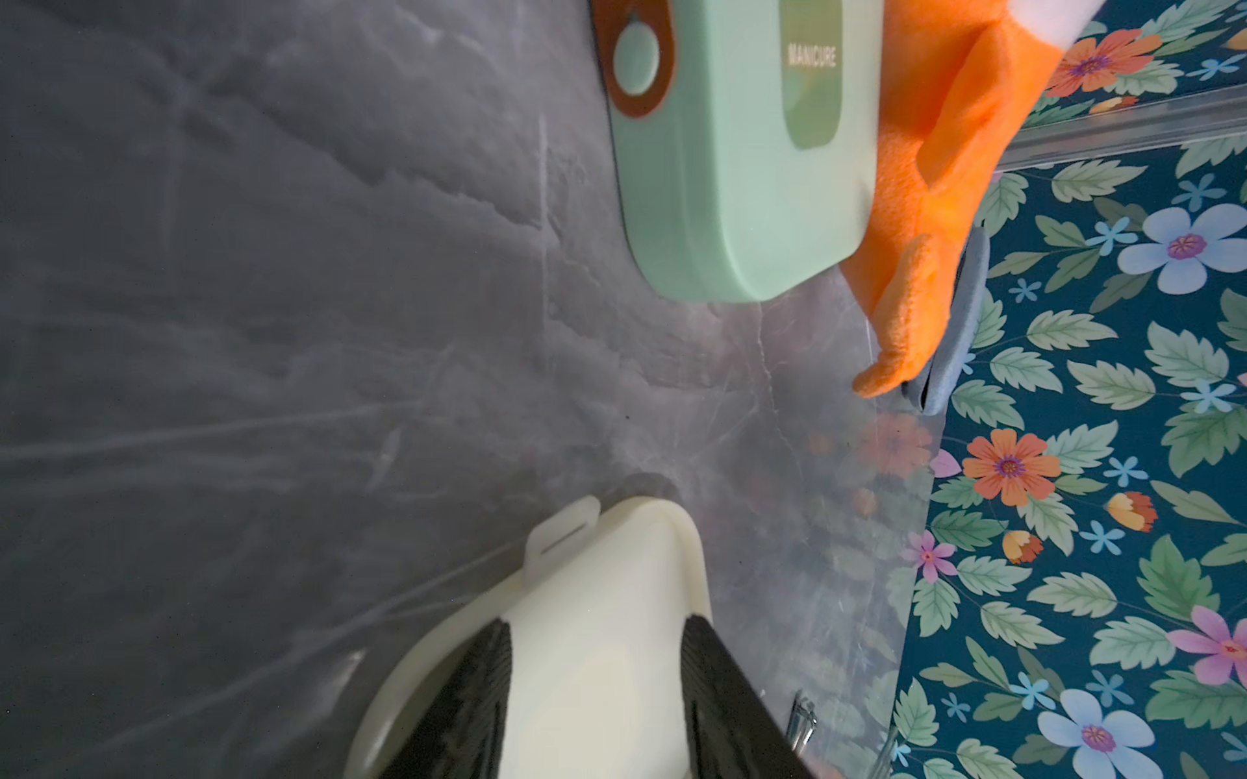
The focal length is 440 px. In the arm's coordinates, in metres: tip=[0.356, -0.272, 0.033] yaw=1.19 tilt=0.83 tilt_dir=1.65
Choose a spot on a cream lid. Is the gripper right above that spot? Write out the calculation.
Cream lid: pixel (606, 573)
Where the gripper would land: (556, 602)
Offset right in the image: about 0.017 m
Offset up in the image: about -0.001 m
Image right, in the arm's axes = (cos(yaw), sin(yaw)) = (cos(1.19), sin(1.19)) = (0.372, 0.928)
Image up, in the arm's axes = (-sin(yaw), cos(yaw)) = (-0.928, 0.372)
Move = offset right * image right + offset up * image up = 0.017 * (0.372, 0.928) + (-0.001) * (-0.928, 0.372) = (0.007, 0.015) m
Target = tip + move = (0.356, -0.272) + (0.007, 0.015) = (0.363, -0.257) m
Length of the move = sqrt(0.007^2 + 0.015^2) = 0.017 m
Lined up (within 0.02 m)? 0.017 < 0.02, so yes
